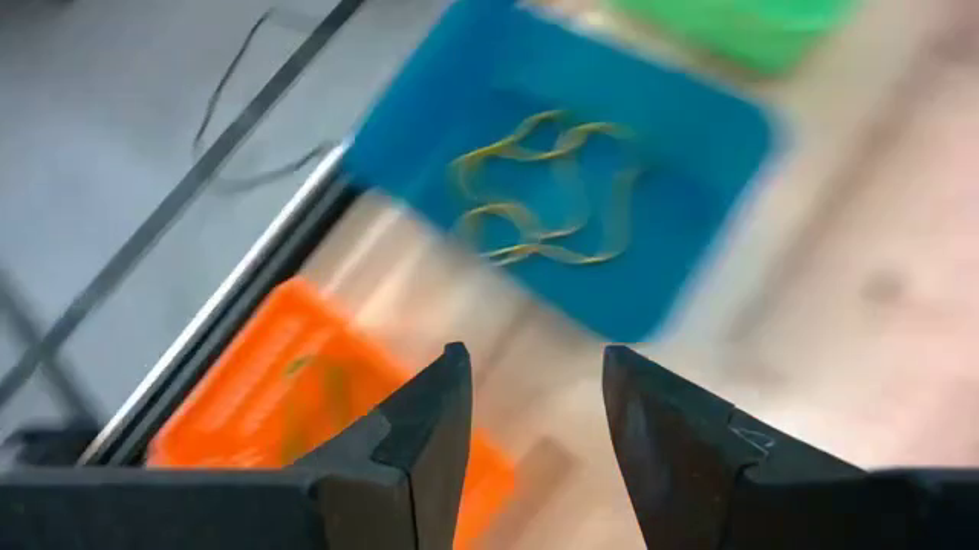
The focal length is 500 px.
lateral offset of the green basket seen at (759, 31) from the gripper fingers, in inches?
The lateral move that lines the hand up with the green basket seen at (759, 31) is 4.9 in right.
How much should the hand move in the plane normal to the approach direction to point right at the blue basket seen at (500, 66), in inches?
In gripper coordinates, pointing the fingers straight at the blue basket seen at (500, 66) calls for a shift of 0.3 in left and 3.0 in up.
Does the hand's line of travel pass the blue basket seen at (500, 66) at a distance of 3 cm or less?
nope
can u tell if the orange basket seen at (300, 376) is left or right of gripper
To center on the orange basket seen at (300, 376), the arm must translate left.
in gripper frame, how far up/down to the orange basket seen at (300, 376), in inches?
The up/down move of the end effector in its own frame that lines it up with the orange basket seen at (300, 376) is 3.8 in down.
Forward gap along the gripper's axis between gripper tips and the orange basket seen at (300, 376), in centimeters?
In the pointing direction, the distance still to close between the jaws and the orange basket seen at (300, 376) is 15.7 cm.
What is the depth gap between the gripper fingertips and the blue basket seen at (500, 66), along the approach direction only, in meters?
To be level with the blue basket seen at (500, 66), the gripper must still advance 0.236 m.
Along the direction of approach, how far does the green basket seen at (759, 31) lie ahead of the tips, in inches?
Measured along the approach axis, the fingertips are short of the green basket seen at (759, 31) by 7.2 in.
